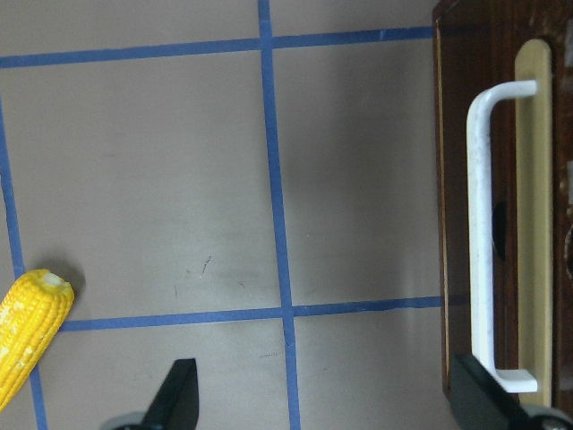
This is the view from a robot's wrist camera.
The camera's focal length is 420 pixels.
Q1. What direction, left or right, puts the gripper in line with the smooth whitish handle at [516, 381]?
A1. Right.

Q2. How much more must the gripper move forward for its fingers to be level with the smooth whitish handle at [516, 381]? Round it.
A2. Around 0.06 m forward.

